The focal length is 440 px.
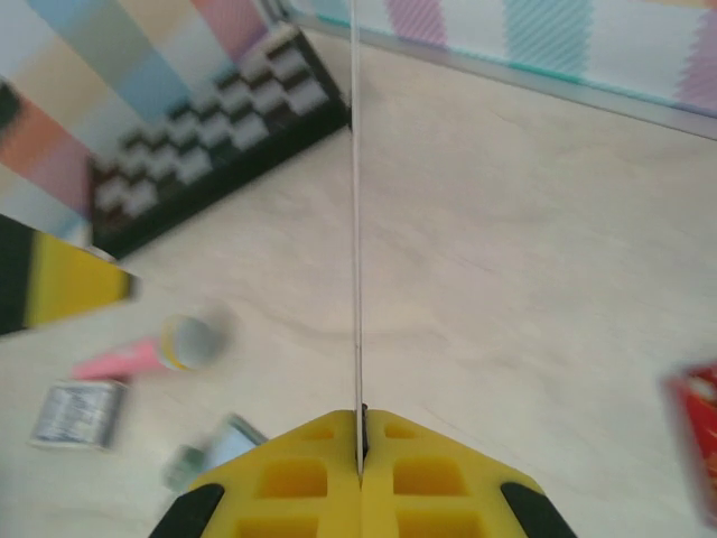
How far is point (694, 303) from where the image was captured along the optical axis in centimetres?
31.1

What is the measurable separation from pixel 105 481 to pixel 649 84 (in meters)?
0.630

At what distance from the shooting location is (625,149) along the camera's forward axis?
1.264ft

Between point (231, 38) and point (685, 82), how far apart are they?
0.632 metres

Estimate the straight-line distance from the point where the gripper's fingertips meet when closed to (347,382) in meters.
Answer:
0.290

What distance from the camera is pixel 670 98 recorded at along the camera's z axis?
398 millimetres

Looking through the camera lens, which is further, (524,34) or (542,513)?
(524,34)

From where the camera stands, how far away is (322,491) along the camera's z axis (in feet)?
0.226

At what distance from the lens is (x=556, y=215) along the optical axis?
14.93 inches

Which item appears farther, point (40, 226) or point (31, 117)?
point (40, 226)

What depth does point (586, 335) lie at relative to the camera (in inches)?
12.84

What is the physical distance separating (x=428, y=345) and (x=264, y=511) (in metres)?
0.320

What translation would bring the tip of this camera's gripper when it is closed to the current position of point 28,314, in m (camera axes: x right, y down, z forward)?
(-0.117, -0.019, 0.062)

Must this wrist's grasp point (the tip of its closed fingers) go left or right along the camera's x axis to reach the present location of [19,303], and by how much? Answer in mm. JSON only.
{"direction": "left", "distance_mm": 119}

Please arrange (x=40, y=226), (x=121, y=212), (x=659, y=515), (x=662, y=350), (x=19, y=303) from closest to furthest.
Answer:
(x=19, y=303), (x=659, y=515), (x=662, y=350), (x=121, y=212), (x=40, y=226)

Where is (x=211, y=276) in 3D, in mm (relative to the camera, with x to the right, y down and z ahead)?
(-159, 6, 491)

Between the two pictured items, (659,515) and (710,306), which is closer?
(659,515)

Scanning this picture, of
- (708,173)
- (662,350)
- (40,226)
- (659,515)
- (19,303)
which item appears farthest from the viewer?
(40,226)

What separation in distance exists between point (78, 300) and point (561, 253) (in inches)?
13.38

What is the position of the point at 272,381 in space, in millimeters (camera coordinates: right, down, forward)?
(-74, 102, 402)

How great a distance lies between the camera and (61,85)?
1.920 feet

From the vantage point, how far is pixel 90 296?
0.173 metres

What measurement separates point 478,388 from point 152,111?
0.635 meters

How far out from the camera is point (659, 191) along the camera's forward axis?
358 millimetres

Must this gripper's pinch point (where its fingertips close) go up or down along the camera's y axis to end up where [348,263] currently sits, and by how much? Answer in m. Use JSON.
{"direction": "up", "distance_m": 0.041}

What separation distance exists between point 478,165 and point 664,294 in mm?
196

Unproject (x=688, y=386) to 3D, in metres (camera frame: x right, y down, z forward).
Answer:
(0.217, 0.075, 0.282)
